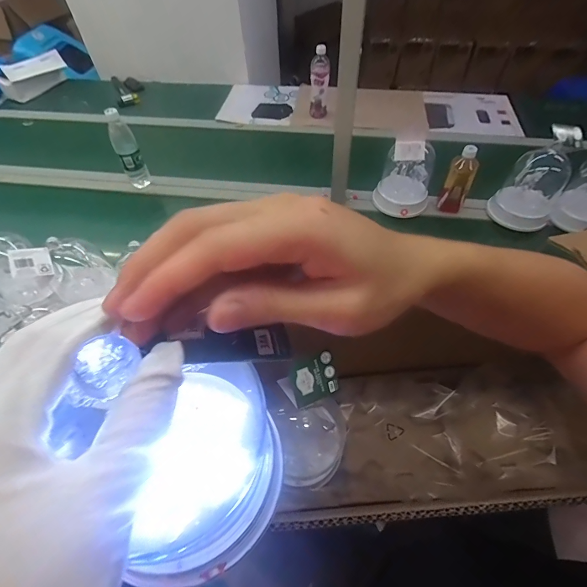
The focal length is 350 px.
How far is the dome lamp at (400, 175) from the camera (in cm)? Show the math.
Edge pixels: (403, 141), (403, 219)
Real size ≈ 20.7 cm
Apparent size = 219 - 141 = 78 px
Distance = focal length × real size / apparent size = 350 × 20.7 / 78 = 92.9 cm
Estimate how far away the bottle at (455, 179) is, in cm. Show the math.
Edge pixels: (472, 144), (447, 213)
Real size ≈ 19.0 cm
Apparent size = √((472 - 447)² + (213 - 144)²) = 73 px
Distance = focal length × real size / apparent size = 350 × 19.0 / 73 = 91.1 cm
